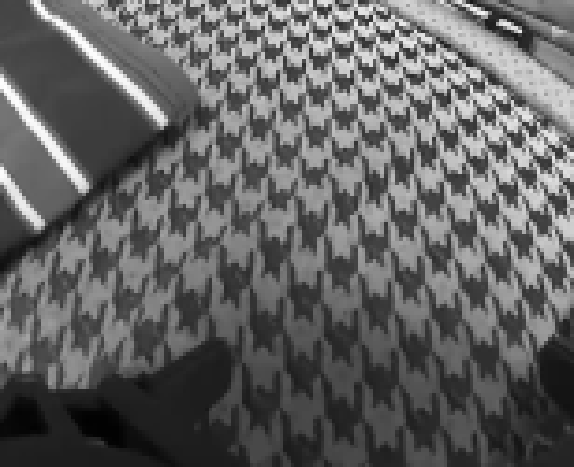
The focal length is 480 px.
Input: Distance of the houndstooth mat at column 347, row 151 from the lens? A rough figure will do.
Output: about 253 mm
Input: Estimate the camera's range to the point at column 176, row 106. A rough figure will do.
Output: about 226 mm
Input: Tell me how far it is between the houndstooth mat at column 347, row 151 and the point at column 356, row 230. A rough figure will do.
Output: about 50 mm
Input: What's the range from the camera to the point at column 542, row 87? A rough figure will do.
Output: about 297 mm
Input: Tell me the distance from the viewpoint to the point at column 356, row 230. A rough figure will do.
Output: about 227 mm
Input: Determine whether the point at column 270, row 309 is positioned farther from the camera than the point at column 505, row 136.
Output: no
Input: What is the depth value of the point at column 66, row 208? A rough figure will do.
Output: about 204 mm
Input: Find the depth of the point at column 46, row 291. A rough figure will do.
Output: about 192 mm
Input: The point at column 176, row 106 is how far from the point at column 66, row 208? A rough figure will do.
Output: about 72 mm
